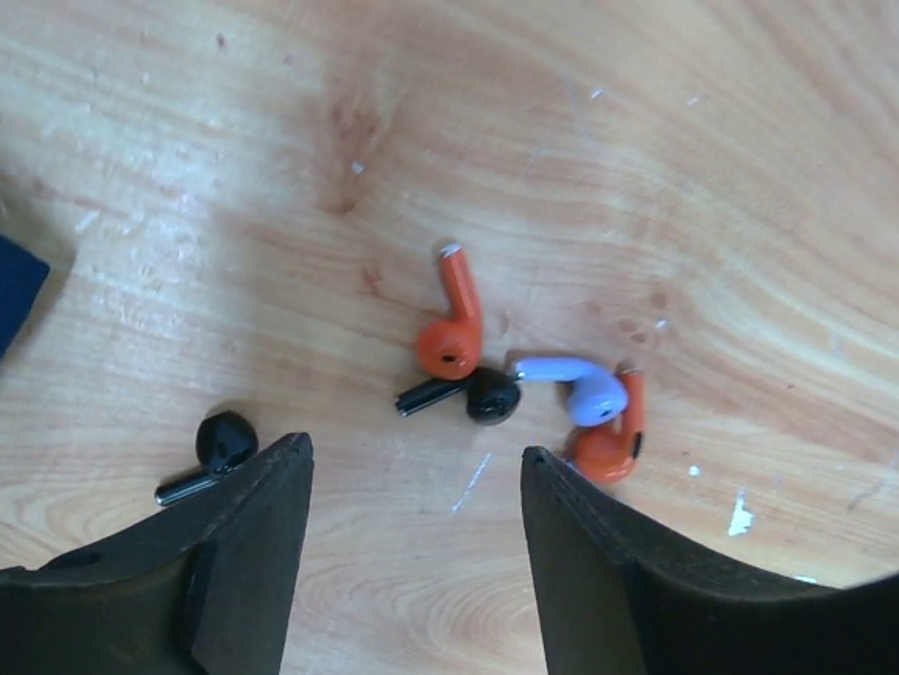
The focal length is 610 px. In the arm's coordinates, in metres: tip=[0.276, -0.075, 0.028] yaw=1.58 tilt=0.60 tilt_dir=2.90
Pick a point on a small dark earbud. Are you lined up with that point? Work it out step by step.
Small dark earbud: at (226, 443)
Where the gripper would land if lowered straight down: (401, 427)
Offset right in the picture ≈ -0.045 m
Offset up in the picture ≈ 0.000 m
Picture right, in the arm's axes = (cos(yaw), sin(yaw)) = (cos(1.58), sin(1.58)) = (-0.009, 1.000)
Picture up, in the arm's axes = (-sin(yaw), cos(yaw)) = (-1.000, -0.009)
Move = offset right × picture right + offset up × picture up = -0.045 × (-0.009, 1.000) + 0.000 × (-1.000, -0.009) = (0.000, -0.045) m
Target = tip + move = (0.276, -0.075) + (0.000, -0.045) = (0.276, -0.120) m
Length of the move = √(0.000² + (-0.045)²) = 0.045 m
Lined up (within 0.02 m)? 0.045 ≥ 0.02, so no
